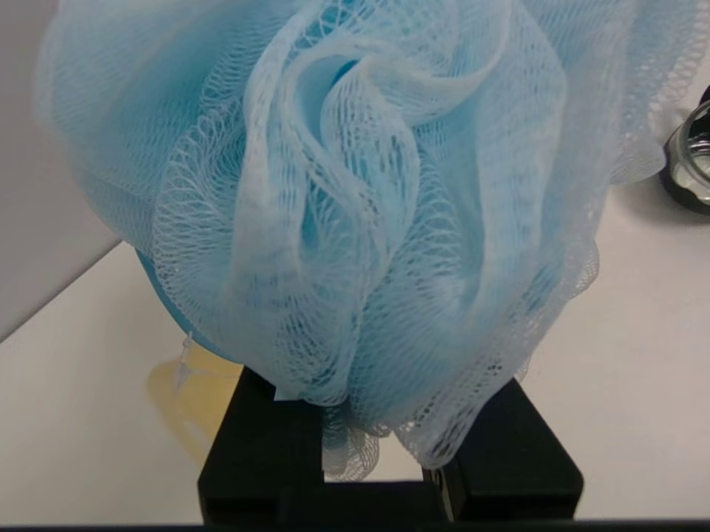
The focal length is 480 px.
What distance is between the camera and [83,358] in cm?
40.7

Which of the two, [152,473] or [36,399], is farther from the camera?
[36,399]

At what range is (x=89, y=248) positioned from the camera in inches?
16.69

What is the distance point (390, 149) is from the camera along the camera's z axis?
7.1 cm

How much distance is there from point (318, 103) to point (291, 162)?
0.010 m

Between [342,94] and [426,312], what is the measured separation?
0.113 feet

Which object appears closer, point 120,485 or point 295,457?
point 295,457

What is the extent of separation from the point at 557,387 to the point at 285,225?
1.087 feet

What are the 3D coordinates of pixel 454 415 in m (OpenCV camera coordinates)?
(0.015, 0.023, 0.074)

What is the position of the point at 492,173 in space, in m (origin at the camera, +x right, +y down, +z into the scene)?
(0.020, -0.014, 0.072)

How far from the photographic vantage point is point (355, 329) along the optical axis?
0.072 metres

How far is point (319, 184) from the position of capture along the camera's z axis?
0.227ft

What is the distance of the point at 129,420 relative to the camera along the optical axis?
384 millimetres

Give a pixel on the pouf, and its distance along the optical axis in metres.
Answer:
(357, 213), 0.069 metres

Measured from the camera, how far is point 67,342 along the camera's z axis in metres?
0.414

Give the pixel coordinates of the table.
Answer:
(660, 355)

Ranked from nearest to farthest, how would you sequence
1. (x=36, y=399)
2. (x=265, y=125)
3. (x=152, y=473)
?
(x=265, y=125) < (x=152, y=473) < (x=36, y=399)

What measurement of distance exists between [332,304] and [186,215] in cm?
2.8

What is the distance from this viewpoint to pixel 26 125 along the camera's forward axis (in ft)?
1.024
